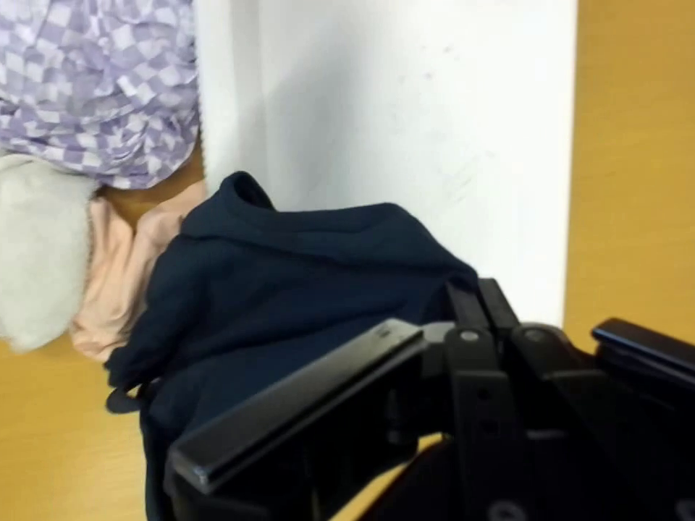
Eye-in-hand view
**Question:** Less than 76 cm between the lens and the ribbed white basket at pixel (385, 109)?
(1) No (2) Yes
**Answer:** 2

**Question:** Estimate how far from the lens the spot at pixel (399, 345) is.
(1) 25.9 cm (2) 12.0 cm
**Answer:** 2

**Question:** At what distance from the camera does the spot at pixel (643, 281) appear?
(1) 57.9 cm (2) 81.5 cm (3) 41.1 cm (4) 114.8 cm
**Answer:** 1

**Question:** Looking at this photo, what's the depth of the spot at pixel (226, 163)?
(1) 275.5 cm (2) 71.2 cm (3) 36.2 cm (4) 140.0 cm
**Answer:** 3

